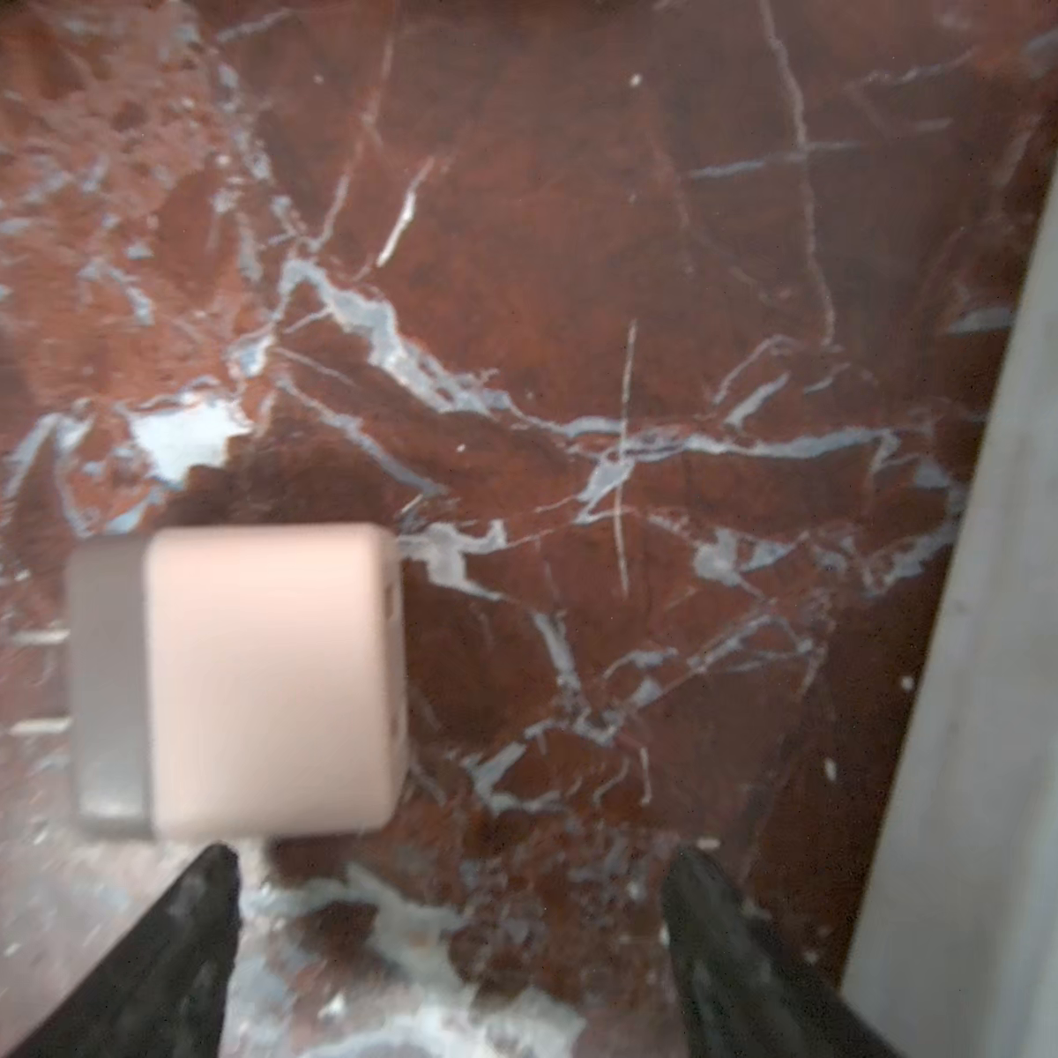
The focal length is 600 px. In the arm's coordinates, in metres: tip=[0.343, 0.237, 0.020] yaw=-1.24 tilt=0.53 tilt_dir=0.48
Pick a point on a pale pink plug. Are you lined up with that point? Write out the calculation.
Pale pink plug: pixel (261, 677)
Going straight down, the gripper lands at: (441, 843)
Offset right in the image ≈ -0.022 m
Offset up in the image ≈ 0.031 m
Image right, in the arm's axes = (cos(yaw), sin(yaw)) = (cos(-1.24), sin(-1.24)) = (0.325, -0.946)
Image up, in the arm's axes = (-sin(yaw), cos(yaw)) = (0.946, 0.325)
Move = offset right × image right + offset up × image up = -0.022 × (0.325, -0.946) + 0.031 × (0.946, 0.325) = (0.022, 0.031) m
Goal = tip + move = (0.343, 0.237) + (0.022, 0.031) = (0.365, 0.268) m
Distance to move = √(0.022² + 0.031²) = 0.038 m
Lined up (within 0.02 m)? 0.038 ≥ 0.02, so no
